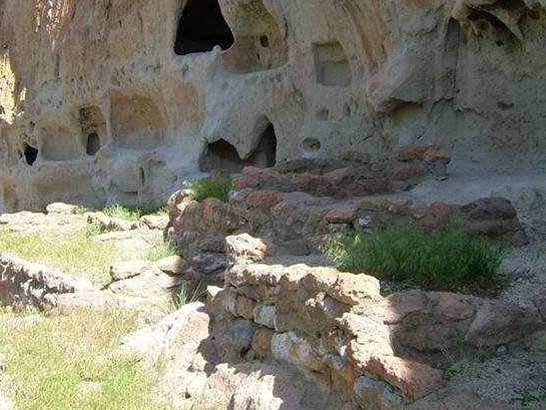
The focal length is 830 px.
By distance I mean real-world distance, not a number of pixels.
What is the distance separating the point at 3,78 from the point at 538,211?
17029 mm

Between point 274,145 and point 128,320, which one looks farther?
point 274,145

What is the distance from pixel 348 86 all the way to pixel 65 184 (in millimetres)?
9875

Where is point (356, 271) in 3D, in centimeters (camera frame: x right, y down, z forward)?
(50, 40, 504)

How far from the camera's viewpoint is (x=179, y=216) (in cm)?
958

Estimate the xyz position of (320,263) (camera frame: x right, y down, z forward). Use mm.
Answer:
(334, 411, 5887)

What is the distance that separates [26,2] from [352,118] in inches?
462

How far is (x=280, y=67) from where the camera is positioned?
12.9 metres

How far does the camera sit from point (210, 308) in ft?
20.9

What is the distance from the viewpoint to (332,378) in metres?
4.61

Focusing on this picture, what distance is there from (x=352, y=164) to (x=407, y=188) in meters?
1.33

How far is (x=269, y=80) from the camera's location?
13.1 m

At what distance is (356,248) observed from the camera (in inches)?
212

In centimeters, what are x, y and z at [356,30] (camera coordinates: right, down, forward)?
(108, -227, 1070)

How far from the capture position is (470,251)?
16.4ft

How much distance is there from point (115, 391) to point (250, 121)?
8365 mm

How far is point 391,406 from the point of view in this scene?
387 centimetres

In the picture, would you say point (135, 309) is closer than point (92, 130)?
Yes

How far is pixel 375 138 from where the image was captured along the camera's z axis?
423 inches

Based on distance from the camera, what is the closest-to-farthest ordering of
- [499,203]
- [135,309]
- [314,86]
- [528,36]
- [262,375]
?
[262,375]
[499,203]
[135,309]
[528,36]
[314,86]

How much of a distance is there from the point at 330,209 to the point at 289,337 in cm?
188

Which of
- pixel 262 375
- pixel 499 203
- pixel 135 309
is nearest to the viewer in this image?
pixel 262 375
